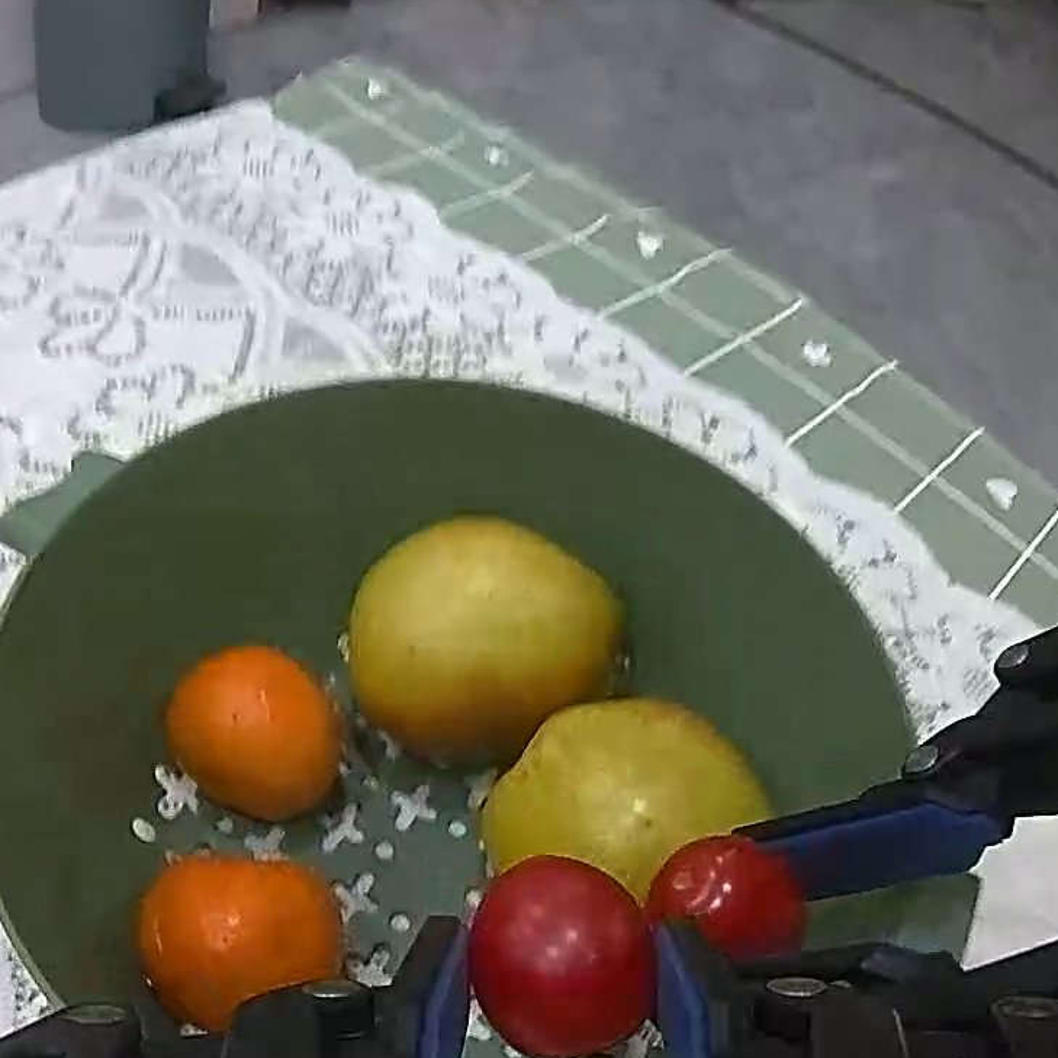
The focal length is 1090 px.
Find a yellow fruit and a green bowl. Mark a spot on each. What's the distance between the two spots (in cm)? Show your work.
Yellow fruit: at (484, 630), depth: about 25.4 cm
Green bowl: at (250, 526), depth: about 26.0 cm
Offset across the image: about 6.5 cm
Depth offset = 26.0 - 25.4 = 0.6 cm
Straight-line distance = sqrt(offset across the image^2 + depth offset^2) = sqrt(6.5^2 + 0.6^2) = 6.5 cm
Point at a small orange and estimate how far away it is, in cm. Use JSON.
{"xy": [225, 932], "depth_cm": 21.2}
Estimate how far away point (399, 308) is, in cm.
41.5
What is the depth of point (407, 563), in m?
0.262
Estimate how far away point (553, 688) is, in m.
0.261
